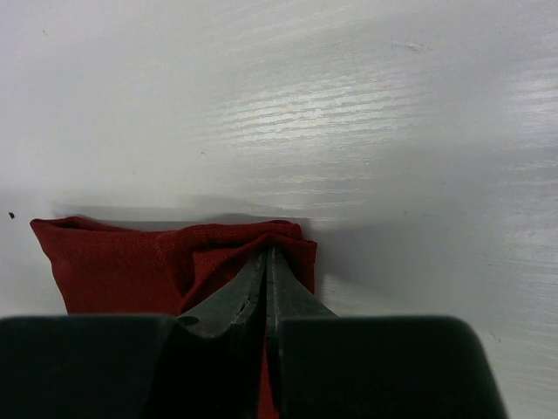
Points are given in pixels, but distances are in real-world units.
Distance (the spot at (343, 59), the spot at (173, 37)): 0.076 m.
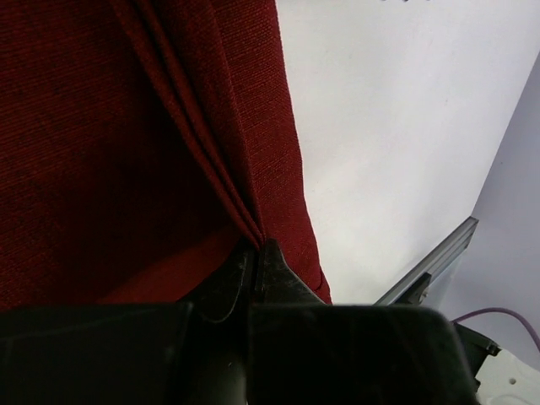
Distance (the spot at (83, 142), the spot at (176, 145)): 0.029 m.
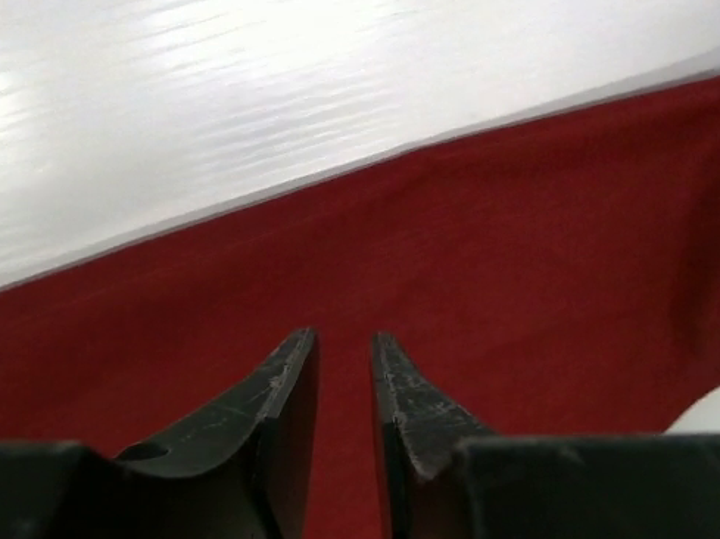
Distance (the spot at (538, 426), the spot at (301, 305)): 0.170 m.
